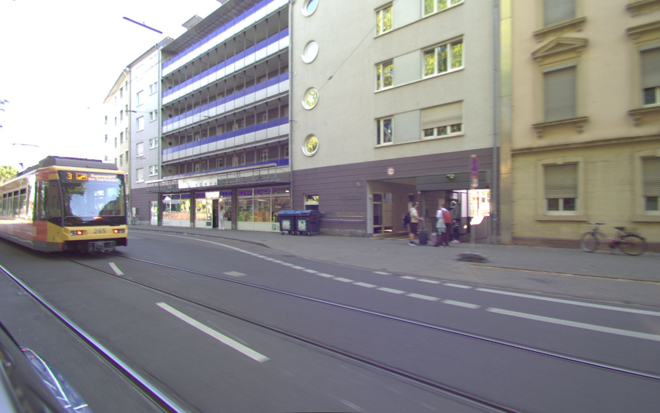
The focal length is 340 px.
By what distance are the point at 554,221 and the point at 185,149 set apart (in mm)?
28508

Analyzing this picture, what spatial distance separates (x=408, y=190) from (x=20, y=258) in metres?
18.3

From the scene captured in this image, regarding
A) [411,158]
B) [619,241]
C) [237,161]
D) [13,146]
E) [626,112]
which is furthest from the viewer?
[237,161]

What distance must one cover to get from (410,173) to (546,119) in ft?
18.6

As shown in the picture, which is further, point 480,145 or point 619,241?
point 480,145

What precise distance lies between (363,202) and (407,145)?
3.62 meters

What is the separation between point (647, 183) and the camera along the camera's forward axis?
10921mm

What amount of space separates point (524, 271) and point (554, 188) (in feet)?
19.6

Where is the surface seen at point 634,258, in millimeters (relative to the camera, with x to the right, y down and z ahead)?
(8561, 1441, 9496)

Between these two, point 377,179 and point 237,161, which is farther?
point 237,161

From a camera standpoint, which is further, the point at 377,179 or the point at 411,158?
the point at 377,179

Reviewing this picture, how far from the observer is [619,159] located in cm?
1129

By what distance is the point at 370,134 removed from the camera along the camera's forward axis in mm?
17640

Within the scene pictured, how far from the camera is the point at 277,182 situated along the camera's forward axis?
22.0 metres

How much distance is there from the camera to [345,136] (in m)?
18.7

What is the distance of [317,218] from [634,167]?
13447mm

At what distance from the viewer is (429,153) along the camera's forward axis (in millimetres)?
15536

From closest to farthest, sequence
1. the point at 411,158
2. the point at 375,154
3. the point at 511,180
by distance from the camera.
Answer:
the point at 511,180, the point at 411,158, the point at 375,154

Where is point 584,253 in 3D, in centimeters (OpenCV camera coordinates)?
(794, 144, 1050)

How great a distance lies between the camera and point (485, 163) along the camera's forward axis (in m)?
14.0

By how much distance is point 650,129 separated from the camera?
35.3 ft

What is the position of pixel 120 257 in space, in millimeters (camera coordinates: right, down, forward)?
(-6793, 1671, 11394)

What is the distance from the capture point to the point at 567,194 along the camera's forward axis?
12.3 meters
